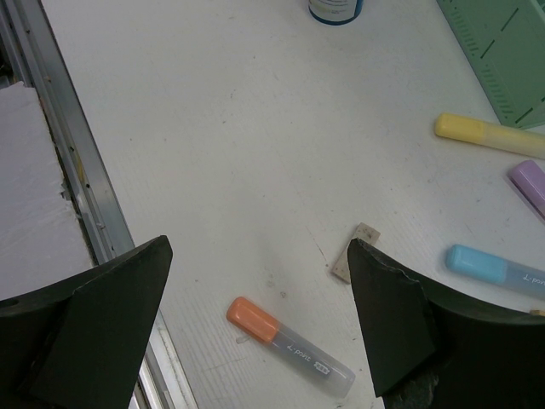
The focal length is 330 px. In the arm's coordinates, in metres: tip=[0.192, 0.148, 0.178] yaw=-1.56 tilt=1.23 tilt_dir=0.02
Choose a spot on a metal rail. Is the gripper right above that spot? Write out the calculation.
Metal rail: pixel (77, 162)
Where the gripper would land: (272, 288)
Gap right in the image ~ -0.215 m
Gap up in the image ~ 0.134 m
Image right, in the arm's axes = (cos(yaw), sin(yaw)) = (cos(-1.56), sin(-1.56)) = (0.011, -1.000)
Image up, in the arm's axes = (-sin(yaw), cos(yaw)) = (1.000, 0.011)
Move = gap right * image right + gap up * image up = -0.215 * (0.011, -1.000) + 0.134 * (1.000, 0.011) = (0.132, 0.216) m
Target = tip + move = (0.192, 0.148) + (0.132, 0.216) = (0.324, 0.364) m
Distance to move = sqrt(0.132**2 + 0.216**2) = 0.253 m
Lined up (within 0.02 m)? 0.253 >= 0.02, so no
